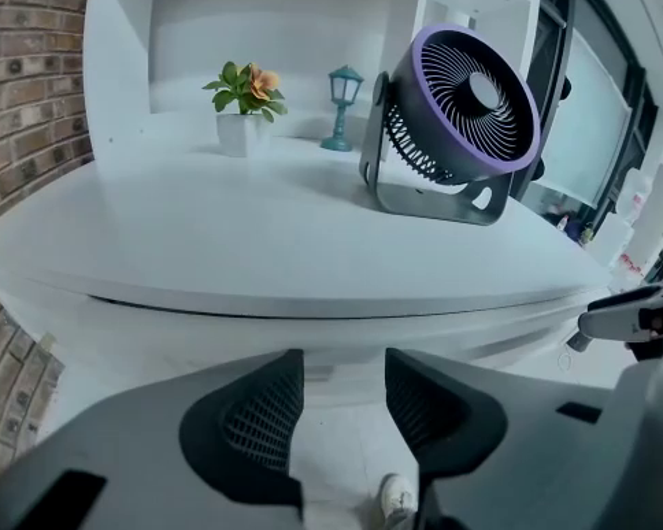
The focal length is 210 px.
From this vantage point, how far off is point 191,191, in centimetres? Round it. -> about 18 cm
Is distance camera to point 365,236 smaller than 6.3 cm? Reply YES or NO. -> NO
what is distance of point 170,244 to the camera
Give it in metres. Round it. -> about 0.12 m
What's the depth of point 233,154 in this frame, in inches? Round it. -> about 11 in
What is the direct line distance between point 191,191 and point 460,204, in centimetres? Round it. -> about 31 cm
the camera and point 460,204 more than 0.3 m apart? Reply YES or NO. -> NO
